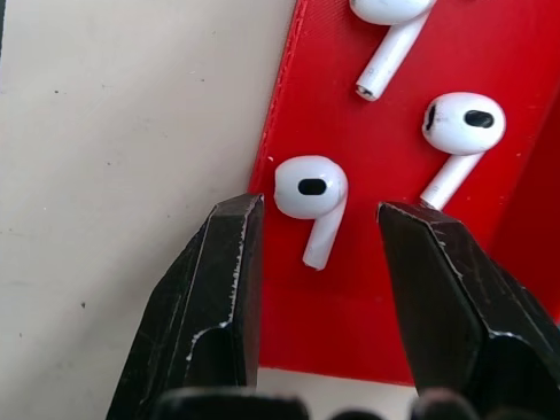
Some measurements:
line length point column 442, row 278 to point column 130, row 388 (mm) = 47
distance camera to point column 381, row 147 (mm) = 109
viewer distance to point column 442, row 278 (mm) = 71
Euclidean distance point column 381, row 147 to point column 122, row 287 (mm) = 74
point column 264, row 96 z distance from camera (mm) = 103
point column 64, row 78 camera range (mm) = 99
point column 130, row 388 range from camera (mm) = 59
point column 122, row 287 camera distance (mm) = 118
